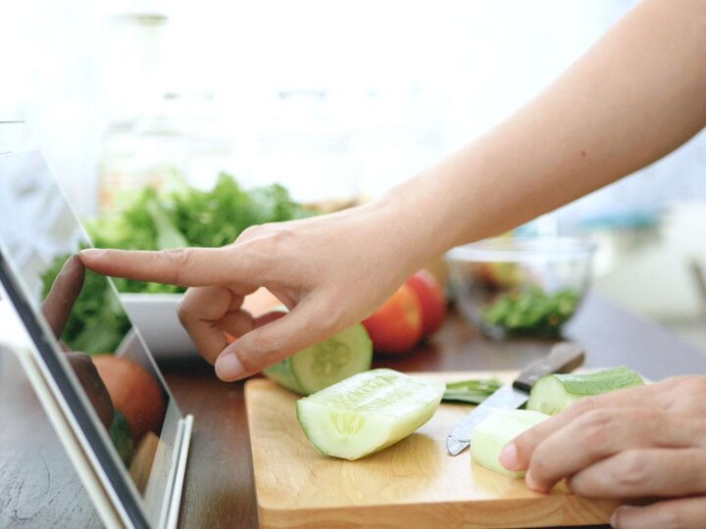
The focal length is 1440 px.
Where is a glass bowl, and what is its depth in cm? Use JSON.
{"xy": [521, 284], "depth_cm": 123.5}
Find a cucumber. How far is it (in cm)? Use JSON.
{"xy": [368, 412], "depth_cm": 80.0}
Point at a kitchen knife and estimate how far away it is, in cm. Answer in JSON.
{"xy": [515, 392], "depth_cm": 90.8}
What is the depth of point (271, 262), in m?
0.817
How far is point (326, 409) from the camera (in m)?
0.798
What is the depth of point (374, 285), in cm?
84.7
